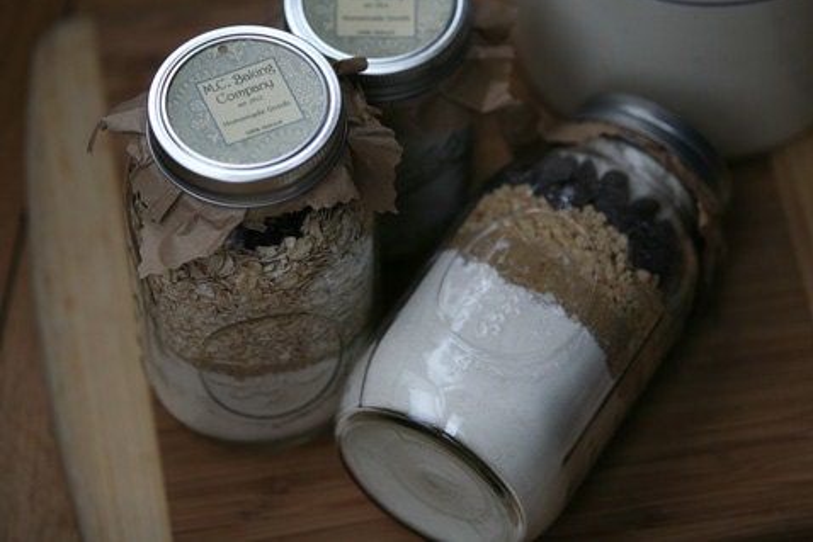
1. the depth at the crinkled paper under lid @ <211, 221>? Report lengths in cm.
79
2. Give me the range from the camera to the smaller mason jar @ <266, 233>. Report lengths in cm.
81
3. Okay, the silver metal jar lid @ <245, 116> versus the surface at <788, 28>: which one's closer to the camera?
silver metal jar lid @ <245, 116>
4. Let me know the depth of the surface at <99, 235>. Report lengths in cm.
97
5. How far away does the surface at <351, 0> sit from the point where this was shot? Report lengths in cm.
89
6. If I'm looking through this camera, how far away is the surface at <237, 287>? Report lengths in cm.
82
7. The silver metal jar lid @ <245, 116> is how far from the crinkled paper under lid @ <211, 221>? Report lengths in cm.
4
